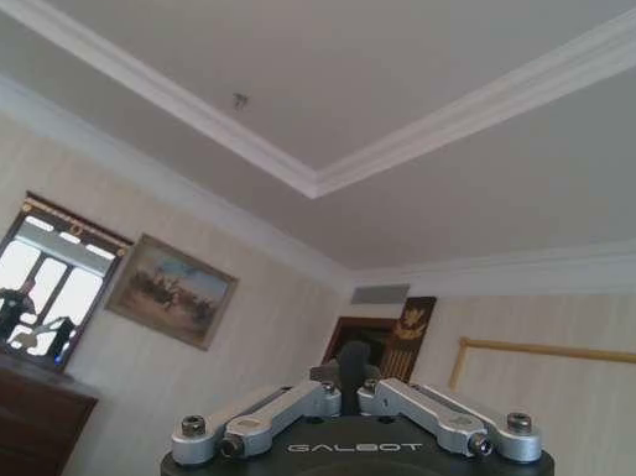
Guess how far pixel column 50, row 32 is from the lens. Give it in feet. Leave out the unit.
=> 7.9
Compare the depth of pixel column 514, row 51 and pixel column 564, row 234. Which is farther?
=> pixel column 564, row 234
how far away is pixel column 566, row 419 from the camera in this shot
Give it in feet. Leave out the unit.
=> 6.7
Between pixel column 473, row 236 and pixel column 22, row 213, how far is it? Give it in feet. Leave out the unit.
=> 9.0
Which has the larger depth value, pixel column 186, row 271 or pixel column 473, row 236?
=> pixel column 186, row 271
